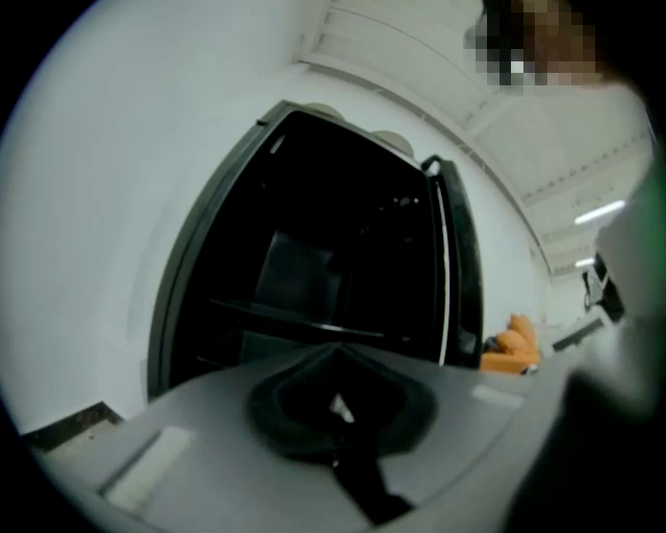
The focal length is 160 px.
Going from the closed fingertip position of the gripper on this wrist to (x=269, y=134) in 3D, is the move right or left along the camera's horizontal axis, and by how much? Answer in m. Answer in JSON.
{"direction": "left", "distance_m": 0.106}

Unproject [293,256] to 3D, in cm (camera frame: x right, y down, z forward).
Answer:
(-12.3, -2.8, 46.6)

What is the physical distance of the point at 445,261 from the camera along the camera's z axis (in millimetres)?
235

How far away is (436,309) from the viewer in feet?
0.701

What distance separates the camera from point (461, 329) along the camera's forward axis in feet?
0.562

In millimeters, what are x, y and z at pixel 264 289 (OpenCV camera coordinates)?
(-195, 68, 417)

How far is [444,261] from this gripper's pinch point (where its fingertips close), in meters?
0.229

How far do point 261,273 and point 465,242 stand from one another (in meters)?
0.471

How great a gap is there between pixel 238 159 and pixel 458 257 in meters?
0.338

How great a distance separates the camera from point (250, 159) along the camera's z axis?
0.550 ft

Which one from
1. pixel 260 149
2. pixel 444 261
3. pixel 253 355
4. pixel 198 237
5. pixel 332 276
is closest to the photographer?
pixel 198 237

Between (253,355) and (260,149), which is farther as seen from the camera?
(253,355)

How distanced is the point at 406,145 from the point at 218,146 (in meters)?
0.748

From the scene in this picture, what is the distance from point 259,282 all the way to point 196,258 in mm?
303

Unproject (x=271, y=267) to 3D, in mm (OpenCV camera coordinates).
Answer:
(-184, 4, 436)

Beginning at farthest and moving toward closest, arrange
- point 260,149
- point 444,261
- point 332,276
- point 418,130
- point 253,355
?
point 418,130, point 332,276, point 253,355, point 444,261, point 260,149

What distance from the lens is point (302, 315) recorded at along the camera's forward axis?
0.441 meters

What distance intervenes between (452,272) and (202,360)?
14.31 inches

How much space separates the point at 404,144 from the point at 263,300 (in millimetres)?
520

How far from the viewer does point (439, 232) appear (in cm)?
25.2

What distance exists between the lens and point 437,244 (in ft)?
0.808

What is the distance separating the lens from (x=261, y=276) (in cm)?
41.9

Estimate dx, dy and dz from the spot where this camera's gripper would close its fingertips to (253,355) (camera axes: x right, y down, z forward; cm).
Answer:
(-21.9, 18.1, 23.9)

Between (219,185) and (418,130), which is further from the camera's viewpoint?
(418,130)

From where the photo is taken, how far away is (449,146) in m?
1.264

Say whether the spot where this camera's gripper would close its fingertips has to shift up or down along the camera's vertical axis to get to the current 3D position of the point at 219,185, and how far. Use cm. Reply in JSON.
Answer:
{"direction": "up", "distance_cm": 14.6}
